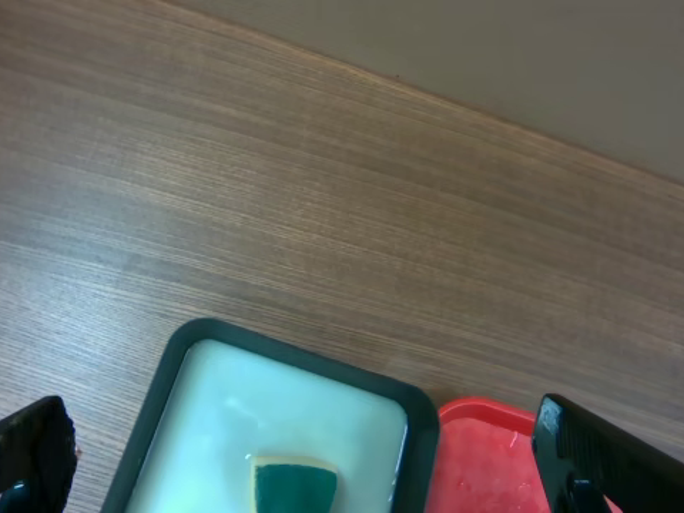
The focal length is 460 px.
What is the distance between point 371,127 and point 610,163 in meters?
0.240

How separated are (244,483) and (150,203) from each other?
22.3 centimetres

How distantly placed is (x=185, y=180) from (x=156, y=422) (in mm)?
190

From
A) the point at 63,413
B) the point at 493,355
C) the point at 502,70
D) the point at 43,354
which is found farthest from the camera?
the point at 502,70

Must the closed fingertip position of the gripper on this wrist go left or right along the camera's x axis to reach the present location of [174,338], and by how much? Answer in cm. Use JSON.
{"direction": "left", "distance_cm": 11.3}

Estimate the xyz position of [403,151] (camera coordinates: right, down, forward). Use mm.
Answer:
(55, -95, 427)

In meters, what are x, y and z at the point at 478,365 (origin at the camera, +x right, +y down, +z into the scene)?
(0.106, 0.086, 0.373)

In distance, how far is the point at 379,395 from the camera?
1.126 ft

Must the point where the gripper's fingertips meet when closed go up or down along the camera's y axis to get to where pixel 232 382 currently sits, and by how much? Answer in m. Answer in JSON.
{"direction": "down", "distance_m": 0.056}

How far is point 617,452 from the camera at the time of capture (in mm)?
75

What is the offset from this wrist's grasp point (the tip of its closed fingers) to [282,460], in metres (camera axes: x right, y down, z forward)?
(-0.033, 0.107, 0.221)

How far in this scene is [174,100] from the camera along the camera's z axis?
397 millimetres

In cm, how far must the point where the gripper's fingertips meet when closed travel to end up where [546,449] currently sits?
5.0

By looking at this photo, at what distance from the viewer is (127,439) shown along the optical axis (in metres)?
0.302

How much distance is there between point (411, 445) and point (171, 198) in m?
0.263

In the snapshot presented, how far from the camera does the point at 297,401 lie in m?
0.331

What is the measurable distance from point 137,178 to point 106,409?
0.590ft

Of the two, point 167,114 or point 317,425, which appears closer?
point 317,425

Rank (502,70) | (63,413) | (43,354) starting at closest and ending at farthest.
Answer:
(63,413) → (43,354) → (502,70)

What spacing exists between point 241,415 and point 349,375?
0.083 metres

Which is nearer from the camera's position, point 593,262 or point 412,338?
point 412,338

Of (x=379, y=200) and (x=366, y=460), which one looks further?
(x=379, y=200)

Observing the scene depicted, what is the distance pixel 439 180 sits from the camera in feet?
1.391

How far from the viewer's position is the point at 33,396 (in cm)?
29.9

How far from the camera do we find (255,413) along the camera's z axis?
1.057ft

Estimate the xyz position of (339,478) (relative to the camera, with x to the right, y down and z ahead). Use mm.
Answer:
(-2, 154, 320)

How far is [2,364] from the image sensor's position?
30.1 centimetres
